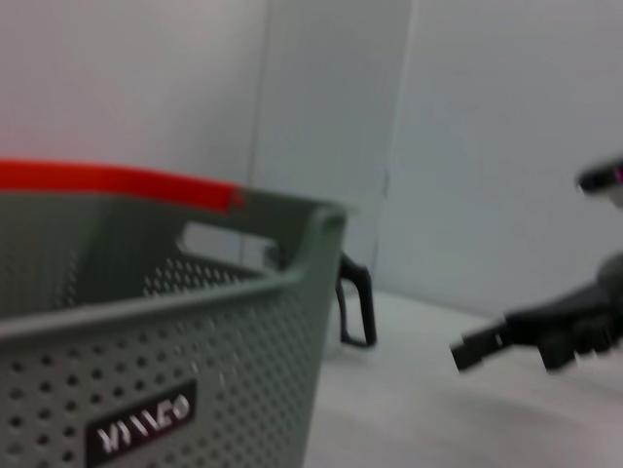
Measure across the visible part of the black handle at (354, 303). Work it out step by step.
Physical span ≈ 9.7 cm
Edges: (351, 261), (359, 347)
Span in the image = sqrt((359 - 351)^2 + (347 - 261)^2) = 86 px
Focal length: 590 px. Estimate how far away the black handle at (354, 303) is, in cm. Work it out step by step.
Depth = focal length * physical span / span in the image = 590 * 9.7 / 86 = 66.5 cm
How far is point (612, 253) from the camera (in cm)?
83.1
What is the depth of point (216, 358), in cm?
28.4
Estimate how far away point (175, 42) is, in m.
0.57
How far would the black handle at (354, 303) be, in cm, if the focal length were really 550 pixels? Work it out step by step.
Depth = focal length * physical span / span in the image = 550 * 9.7 / 86 = 62.0 cm
